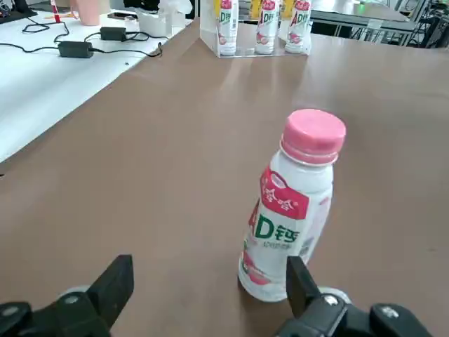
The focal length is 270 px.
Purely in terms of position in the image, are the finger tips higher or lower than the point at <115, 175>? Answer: The finger tips are lower in the image.
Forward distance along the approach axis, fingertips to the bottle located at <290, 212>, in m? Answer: Still 0.050 m.
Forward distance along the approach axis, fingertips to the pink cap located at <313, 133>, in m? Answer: Still 0.026 m.
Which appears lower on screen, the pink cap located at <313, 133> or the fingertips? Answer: In the image, the fingertips appear lower than the pink cap located at <313, 133>.
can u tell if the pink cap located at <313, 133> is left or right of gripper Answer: Easy: right.
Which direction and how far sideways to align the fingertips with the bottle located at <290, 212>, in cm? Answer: My estimate is 5.6 cm to the right.
